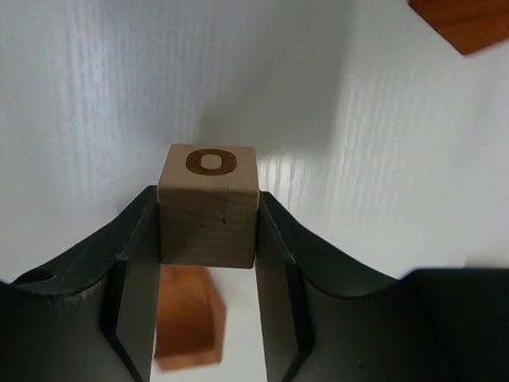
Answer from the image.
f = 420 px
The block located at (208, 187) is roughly one inch across.
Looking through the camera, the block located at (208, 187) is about five inches away.
